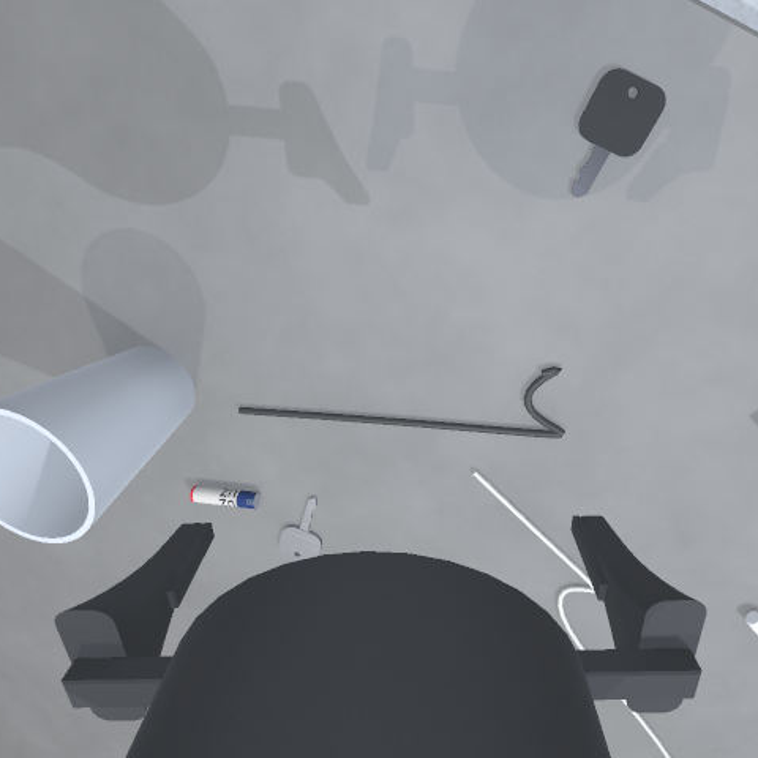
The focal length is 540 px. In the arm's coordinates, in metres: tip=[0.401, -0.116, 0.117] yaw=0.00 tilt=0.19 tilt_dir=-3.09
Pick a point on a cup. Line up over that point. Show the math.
Cup: at (87, 424)
Going straight down, the gripper lands at: (453, 348)
Offset right in the picture ≈ -0.152 m
Offset up in the picture ≈ -0.013 m
Picture right, in the arm's axes = (cos(yaw), sin(yaw)) = (cos(0.00), sin(0.00)) = (1.000, 0.000)
Picture up, in the arm's axes = (-sin(yaw), cos(yaw)) = (0.000, 1.000)
Move = offset right * picture right + offset up * picture up = -0.152 * (1.000, 0.000) + (-0.013) * (0.000, 1.000) = (-0.152, -0.013) m
Goal = tip + move = (0.401, -0.116) + (-0.152, -0.013) = (0.249, -0.129) m
Distance to move = sqrt((-0.152)^2 + (-0.013)^2) = 0.153 m
Already lined up (within 0.02 m)? 0.153 >= 0.02, so no
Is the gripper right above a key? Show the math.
Key: at (616, 120)
Going straight down, the gripper lands at: (453, 348)
Offset right in the picture ≈ 0.066 m
Offset up in the picture ≈ 0.104 m
Picture right, in the arm's axes = (cos(yaw), sin(yaw)) = (cos(0.00), sin(0.00)) = (1.000, 0.000)
Picture up, in the arm's axes = (-sin(yaw), cos(yaw)) = (0.000, 1.000)
Move = offset right * picture right + offset up * picture up = 0.066 * (1.000, 0.000) + 0.104 * (0.000, 1.000) = (0.066, 0.104) m
Goal = tip + move = (0.401, -0.116) + (0.066, 0.104) = (0.467, -0.012) m
Distance to move = sqrt(0.066^2 + 0.104^2) = 0.123 m
Lined up (within 0.02 m)? 0.123 >= 0.02, so no
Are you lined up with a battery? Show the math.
Battery: at (225, 496)
Going straight down, the gripper lands at: (453, 348)
Offset right in the picture ≈ -0.143 m
Offset up in the picture ≈ -0.105 m
Picture right, in the arm's axes = (cos(yaw), sin(yaw)) = (cos(0.00), sin(0.00)) = (1.000, 0.000)
Picture up, in the arm's axes = (-sin(yaw), cos(yaw)) = (0.000, 1.000)
Move = offset right * picture right + offset up * picture up = -0.143 * (1.000, 0.000) + (-0.105) * (0.000, 1.000) = (-0.143, -0.105) m
Goal = tip + move = (0.401, -0.116) + (-0.143, -0.105) = (0.258, -0.221) m
Distance to move = sqrt((-0.143)^2 + (-0.105)^2) = 0.177 m
Lined up (within 0.02 m)? 0.177 >= 0.02, so no
